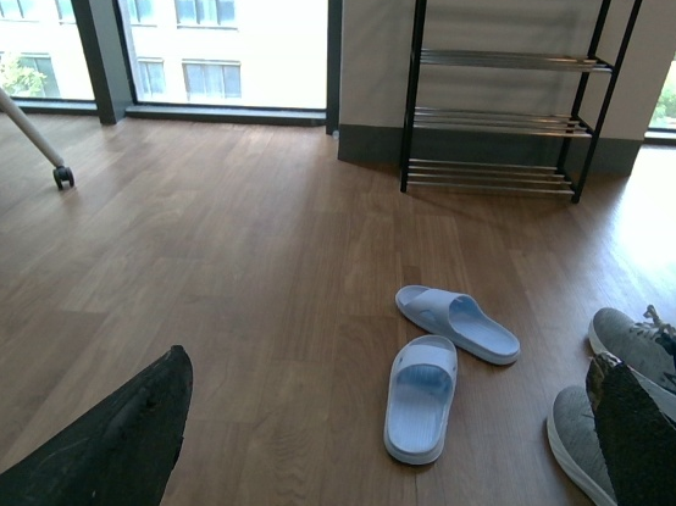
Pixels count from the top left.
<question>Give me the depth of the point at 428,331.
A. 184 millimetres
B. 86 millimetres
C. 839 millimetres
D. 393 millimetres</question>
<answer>C.</answer>
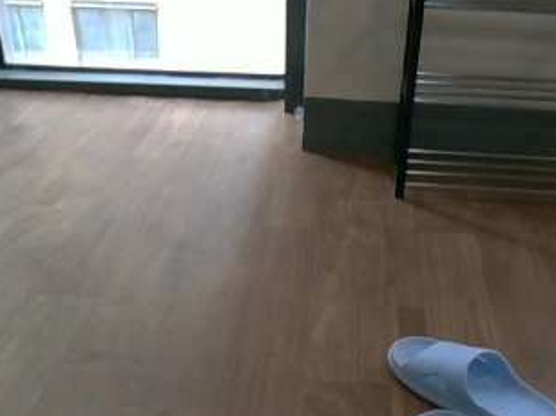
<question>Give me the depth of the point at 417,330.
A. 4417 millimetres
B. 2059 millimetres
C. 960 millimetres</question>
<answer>C.</answer>
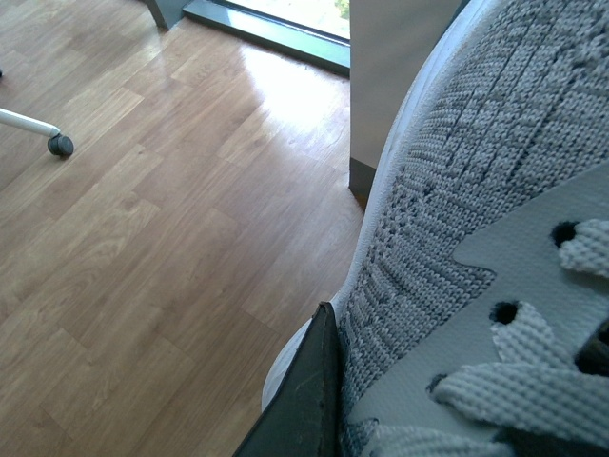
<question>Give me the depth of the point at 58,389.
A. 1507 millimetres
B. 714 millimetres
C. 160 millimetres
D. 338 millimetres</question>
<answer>B.</answer>
